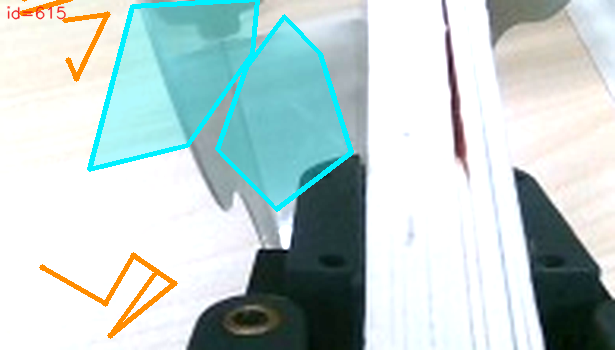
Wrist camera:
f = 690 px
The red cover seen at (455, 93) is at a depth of 9 cm.
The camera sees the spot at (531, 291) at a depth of 8 cm.
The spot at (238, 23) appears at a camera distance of 27 cm.
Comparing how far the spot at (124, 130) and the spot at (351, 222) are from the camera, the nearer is the spot at (351, 222).
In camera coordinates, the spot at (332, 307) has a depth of 8 cm.
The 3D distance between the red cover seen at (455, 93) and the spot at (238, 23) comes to 18 cm.
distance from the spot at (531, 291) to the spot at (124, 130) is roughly 20 cm
